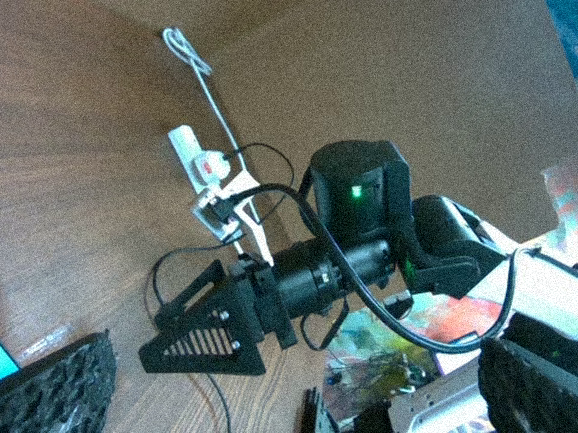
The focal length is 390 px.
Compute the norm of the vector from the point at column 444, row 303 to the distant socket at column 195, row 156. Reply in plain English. It comes to 95.1 inches.
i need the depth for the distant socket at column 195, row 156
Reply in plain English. The depth is 24.6 inches.
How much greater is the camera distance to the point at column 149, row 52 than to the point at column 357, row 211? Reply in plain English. Around 16.3 inches deeper.
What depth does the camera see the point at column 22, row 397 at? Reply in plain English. Estimated at 2.7 inches.
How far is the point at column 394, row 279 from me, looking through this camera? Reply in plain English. 40.9 inches.
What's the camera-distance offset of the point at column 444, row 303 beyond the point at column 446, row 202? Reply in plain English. It's 89.4 inches farther away.
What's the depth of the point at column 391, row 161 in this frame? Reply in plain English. 10.7 inches or so.
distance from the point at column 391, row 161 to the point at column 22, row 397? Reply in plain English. About 9.7 inches apart.
